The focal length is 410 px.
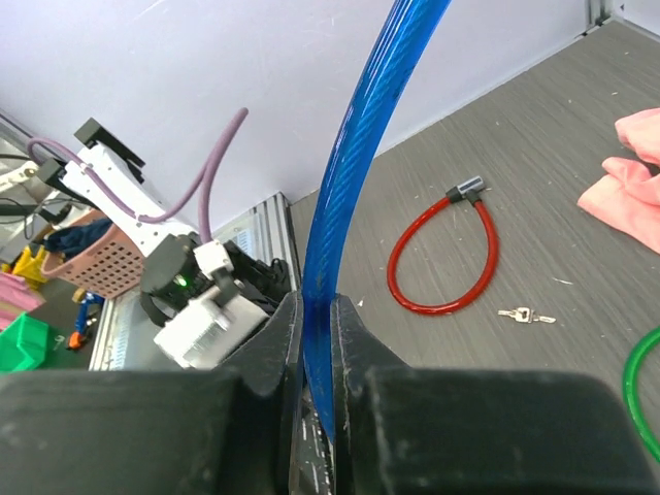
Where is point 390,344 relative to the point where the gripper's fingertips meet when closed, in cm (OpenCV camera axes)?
(10.0, 12.0, 45.3)

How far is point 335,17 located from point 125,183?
48.2 cm

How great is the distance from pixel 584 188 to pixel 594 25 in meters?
0.418

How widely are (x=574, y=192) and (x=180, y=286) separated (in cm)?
55.5

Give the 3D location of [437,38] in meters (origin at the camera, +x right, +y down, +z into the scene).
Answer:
(0.213, -0.401, 0.756)

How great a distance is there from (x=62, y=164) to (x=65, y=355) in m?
0.832

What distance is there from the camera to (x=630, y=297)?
0.474m

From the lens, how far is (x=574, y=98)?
0.669 meters

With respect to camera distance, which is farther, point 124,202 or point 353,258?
point 353,258

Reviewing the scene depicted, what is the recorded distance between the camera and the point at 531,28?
0.770 metres

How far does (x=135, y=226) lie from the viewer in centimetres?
43.0

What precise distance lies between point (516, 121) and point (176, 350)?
27.35 inches

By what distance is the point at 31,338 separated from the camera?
3.699 feet

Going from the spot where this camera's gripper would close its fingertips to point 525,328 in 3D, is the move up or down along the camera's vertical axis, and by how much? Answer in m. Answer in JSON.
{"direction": "down", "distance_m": 0.080}

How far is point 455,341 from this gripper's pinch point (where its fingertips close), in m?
0.455

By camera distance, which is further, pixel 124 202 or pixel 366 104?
pixel 124 202

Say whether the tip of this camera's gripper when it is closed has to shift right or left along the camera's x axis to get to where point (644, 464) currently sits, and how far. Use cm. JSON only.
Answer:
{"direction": "right", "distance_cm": 2.6}

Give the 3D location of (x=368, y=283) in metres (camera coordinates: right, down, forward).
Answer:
(0.075, 0.052, 0.685)

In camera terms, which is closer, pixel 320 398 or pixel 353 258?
pixel 320 398

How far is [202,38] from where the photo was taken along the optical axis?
0.687m

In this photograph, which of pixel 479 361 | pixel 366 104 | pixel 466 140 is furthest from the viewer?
pixel 466 140

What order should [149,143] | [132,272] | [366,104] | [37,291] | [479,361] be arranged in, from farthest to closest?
[37,291] → [132,272] → [149,143] → [479,361] → [366,104]

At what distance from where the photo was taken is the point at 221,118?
2.607ft

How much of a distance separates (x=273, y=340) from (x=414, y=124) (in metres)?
0.838

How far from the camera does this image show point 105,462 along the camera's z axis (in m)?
0.030

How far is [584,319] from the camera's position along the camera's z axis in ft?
1.597

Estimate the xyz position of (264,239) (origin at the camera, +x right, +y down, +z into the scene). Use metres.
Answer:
(-0.131, -0.027, 0.892)
